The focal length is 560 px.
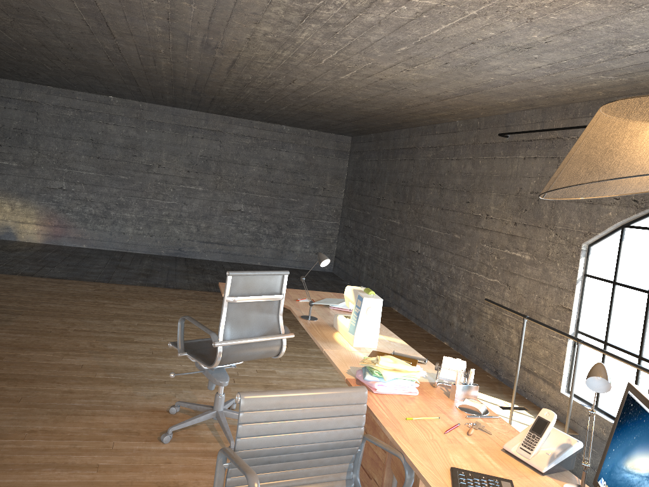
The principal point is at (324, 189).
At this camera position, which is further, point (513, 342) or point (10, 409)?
point (513, 342)

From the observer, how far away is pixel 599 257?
87.0ft

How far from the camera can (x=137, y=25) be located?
161 inches

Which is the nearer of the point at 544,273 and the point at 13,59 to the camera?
the point at 544,273

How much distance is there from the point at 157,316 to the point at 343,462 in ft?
13.3

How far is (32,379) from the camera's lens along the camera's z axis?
372 centimetres

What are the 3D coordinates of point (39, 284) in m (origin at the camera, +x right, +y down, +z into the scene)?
(-3.19, 1.07, 6.26)

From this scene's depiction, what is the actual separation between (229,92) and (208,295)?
2517 mm

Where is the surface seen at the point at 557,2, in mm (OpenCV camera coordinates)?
(1048, -840, 2516)

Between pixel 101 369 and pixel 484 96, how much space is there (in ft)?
12.4

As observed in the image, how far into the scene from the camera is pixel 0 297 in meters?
5.55

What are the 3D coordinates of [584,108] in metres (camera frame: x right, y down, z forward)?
(2.10, -0.66, 4.54)

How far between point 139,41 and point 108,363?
8.45 feet

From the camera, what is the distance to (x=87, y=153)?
9435mm

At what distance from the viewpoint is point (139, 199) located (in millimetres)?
9679

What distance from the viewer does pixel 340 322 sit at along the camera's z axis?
3.16m

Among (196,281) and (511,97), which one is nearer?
(511,97)

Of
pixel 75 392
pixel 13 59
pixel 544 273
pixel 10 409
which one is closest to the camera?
pixel 10 409

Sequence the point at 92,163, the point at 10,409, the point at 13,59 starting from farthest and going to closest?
the point at 92,163 → the point at 13,59 → the point at 10,409

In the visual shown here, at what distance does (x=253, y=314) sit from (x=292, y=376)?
1472 millimetres

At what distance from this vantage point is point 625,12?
8.30ft

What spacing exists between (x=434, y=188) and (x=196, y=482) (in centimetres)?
485

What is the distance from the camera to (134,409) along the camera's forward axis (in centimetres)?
349
